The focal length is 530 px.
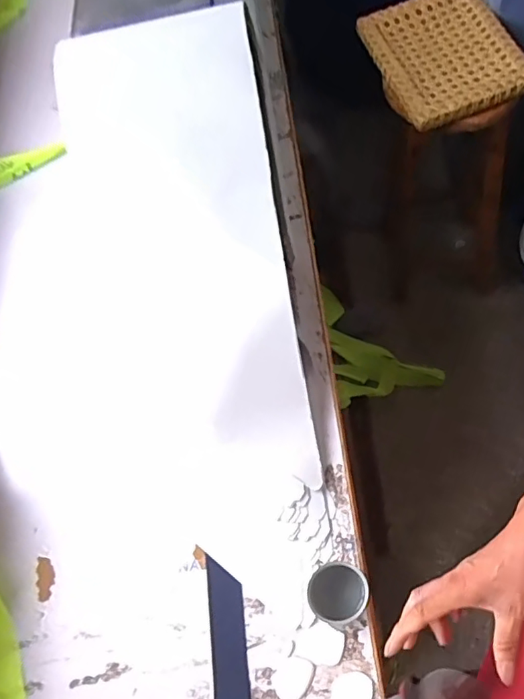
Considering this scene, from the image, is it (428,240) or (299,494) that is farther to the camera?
(428,240)

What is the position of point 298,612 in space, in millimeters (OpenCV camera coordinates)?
(45, 297, 555)

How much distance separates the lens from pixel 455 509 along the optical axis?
127.6 cm

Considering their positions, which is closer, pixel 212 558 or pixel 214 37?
pixel 212 558

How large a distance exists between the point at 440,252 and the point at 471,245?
97mm

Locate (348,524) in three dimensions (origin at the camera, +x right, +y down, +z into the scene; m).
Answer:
(0.107, 0.210, 0.586)

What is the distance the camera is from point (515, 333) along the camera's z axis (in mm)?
1453

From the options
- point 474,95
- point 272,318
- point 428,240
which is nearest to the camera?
point 272,318

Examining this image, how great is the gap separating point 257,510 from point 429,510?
835 mm

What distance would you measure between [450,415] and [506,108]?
0.722 m

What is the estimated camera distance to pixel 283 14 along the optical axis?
1343mm

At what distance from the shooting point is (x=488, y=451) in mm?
1324

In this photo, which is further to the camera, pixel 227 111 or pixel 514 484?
pixel 514 484

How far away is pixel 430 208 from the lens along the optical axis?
155.8cm

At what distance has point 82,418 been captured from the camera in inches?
31.18

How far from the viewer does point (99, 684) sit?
580mm

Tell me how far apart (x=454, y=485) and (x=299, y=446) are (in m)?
0.843

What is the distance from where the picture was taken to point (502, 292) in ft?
5.081

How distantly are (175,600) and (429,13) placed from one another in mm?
1192

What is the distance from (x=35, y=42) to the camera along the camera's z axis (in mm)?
1188

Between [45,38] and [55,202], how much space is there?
0.485 metres

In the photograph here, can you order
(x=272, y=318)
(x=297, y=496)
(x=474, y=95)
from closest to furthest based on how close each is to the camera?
(x=297, y=496) < (x=272, y=318) < (x=474, y=95)

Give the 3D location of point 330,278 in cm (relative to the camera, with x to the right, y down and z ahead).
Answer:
(21.5, -17.2, 150.7)
